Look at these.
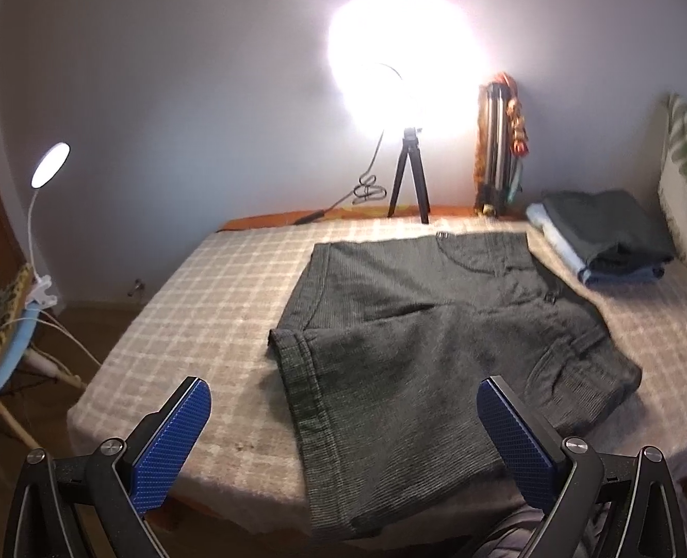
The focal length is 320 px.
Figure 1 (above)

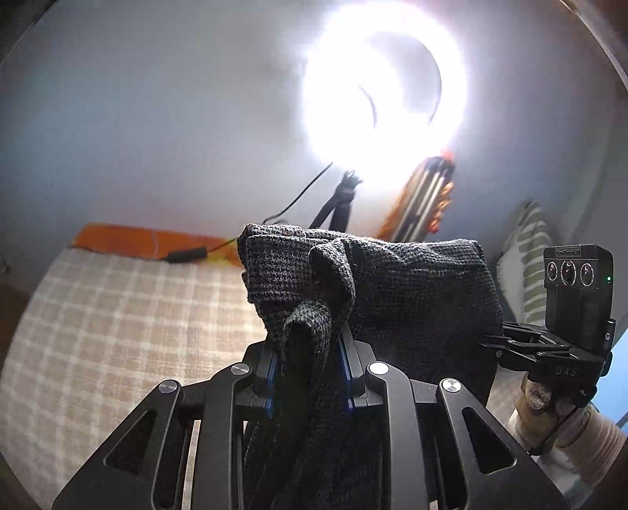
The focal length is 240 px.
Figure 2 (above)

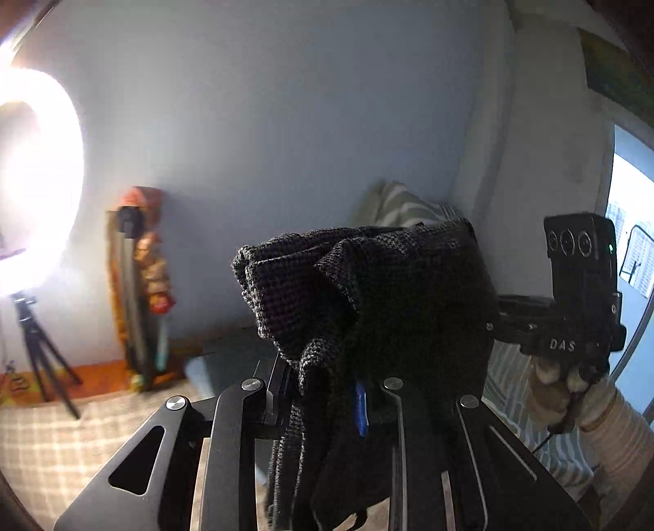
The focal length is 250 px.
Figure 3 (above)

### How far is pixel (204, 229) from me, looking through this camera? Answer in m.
Approx. 0.360m

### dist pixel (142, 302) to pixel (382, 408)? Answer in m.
Approx. 0.332m

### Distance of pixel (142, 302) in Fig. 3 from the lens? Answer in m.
Approx. 0.275m

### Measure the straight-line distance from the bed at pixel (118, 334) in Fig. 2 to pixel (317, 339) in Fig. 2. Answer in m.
Approx. 0.273m

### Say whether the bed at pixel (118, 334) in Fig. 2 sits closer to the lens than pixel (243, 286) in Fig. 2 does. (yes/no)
Yes

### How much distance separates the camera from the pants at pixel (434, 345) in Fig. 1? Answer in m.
Approx. 0.313m

